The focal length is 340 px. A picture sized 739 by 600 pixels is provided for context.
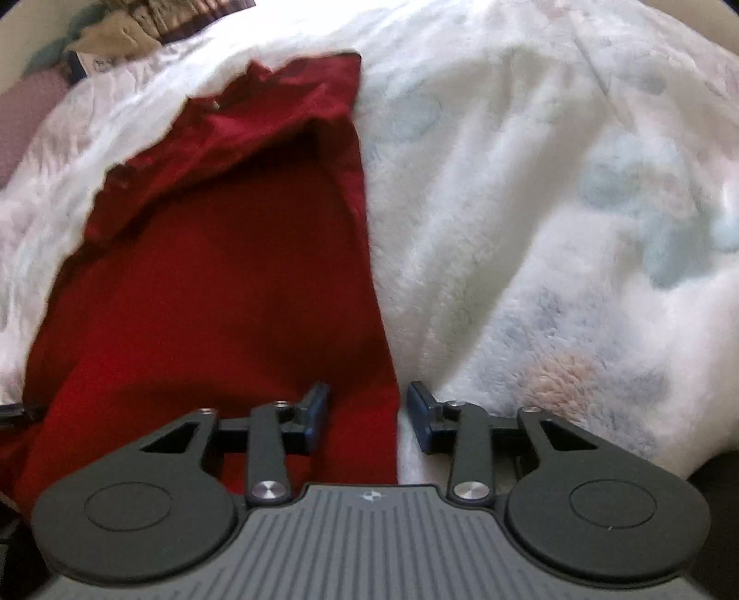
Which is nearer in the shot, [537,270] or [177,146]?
[537,270]

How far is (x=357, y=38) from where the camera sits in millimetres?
379

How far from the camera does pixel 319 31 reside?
0.442m

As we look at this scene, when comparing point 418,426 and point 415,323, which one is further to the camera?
point 415,323

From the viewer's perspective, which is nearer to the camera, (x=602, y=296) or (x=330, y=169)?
(x=602, y=296)

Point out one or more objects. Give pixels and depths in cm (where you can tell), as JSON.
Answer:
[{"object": "white blanket", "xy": [554, 221], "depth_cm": 15.4}, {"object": "pinkish cushion", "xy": [27, 115]}]

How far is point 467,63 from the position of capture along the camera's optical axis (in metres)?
0.251

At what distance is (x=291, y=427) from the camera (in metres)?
0.094

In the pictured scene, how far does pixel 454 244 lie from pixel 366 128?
0.148m

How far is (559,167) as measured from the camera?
0.173 m

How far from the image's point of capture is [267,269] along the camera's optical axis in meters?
0.186

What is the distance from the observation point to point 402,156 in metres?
0.216

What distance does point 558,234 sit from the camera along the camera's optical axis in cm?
14.7

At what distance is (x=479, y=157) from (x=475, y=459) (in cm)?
18.6

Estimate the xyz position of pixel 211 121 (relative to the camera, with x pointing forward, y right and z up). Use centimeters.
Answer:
(27.6, -15.3, 18.3)

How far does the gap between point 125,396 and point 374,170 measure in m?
0.211

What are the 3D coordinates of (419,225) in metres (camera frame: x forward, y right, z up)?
(0.180, 0.027, 0.044)

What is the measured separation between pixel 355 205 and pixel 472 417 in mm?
145
